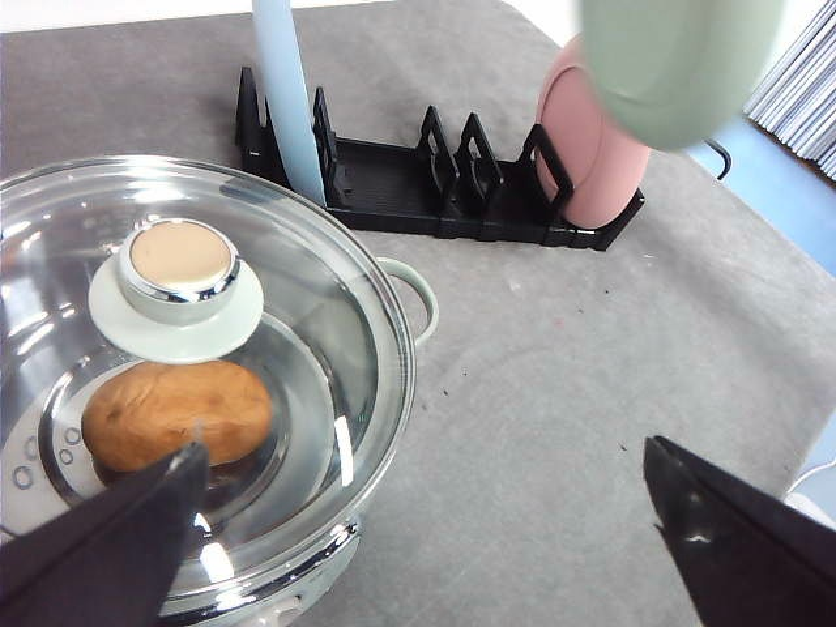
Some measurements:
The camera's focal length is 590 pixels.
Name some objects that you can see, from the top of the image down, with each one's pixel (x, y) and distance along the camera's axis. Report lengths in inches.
1. pale green object: [670, 72], 14.4 in
2. pink plate: [605, 165], 21.7 in
3. black dish rack: [427, 188], 24.7 in
4. glass pot lid: [331, 346], 15.7 in
5. brown bread roll: [146, 412], 11.9 in

